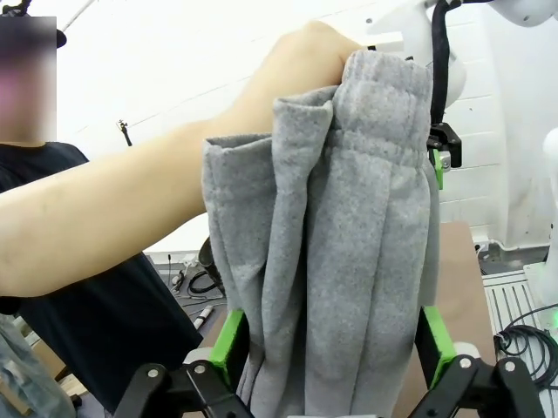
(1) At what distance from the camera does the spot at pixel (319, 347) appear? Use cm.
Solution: 11.8 centimetres
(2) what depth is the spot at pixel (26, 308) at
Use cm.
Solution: 39.1 centimetres
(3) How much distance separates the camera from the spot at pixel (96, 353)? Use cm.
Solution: 45.7 centimetres
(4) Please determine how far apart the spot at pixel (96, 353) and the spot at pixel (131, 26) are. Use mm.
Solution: 2027 millimetres
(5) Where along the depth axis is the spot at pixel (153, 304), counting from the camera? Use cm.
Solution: 58.4 centimetres
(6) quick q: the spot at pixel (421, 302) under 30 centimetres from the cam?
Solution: yes
